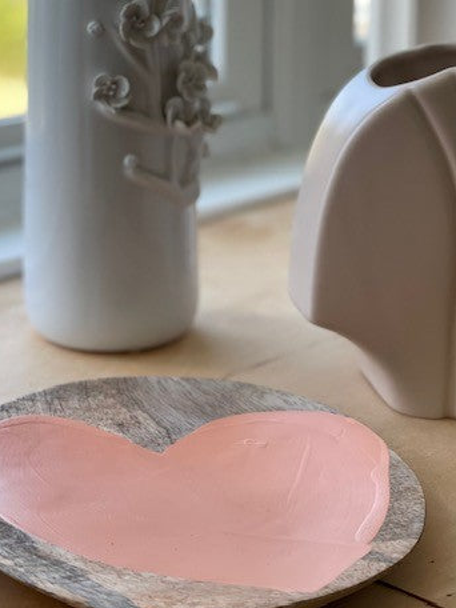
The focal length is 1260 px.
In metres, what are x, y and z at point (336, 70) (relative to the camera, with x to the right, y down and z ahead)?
(0.11, -0.23, 1.25)

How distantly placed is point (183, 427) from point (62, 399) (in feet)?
0.23

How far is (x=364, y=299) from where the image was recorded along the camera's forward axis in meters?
0.68

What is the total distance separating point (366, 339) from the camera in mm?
697

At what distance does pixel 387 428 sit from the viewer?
2.29 ft

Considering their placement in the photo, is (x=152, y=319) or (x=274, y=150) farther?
(x=274, y=150)

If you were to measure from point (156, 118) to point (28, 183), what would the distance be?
0.10 m

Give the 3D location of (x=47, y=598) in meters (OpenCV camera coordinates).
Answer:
(-0.08, 0.13, 0.54)

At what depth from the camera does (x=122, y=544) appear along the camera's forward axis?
561 mm

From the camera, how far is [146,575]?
0.54m

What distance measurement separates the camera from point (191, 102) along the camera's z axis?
29.5 inches

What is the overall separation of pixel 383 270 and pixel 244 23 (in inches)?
22.1

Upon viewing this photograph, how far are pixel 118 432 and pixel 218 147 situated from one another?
1.91ft

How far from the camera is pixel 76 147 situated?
741 mm

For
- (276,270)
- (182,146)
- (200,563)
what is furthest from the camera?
(276,270)

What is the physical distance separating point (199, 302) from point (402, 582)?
36 cm

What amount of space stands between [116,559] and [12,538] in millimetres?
47

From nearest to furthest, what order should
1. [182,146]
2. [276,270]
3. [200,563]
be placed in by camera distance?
1. [200,563]
2. [182,146]
3. [276,270]

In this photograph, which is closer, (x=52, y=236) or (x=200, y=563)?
(x=200, y=563)

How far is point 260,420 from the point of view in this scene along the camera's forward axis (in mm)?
663

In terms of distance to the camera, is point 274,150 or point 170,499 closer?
point 170,499

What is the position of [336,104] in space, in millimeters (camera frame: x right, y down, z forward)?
(60, -109, 688)

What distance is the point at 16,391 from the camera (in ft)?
2.43
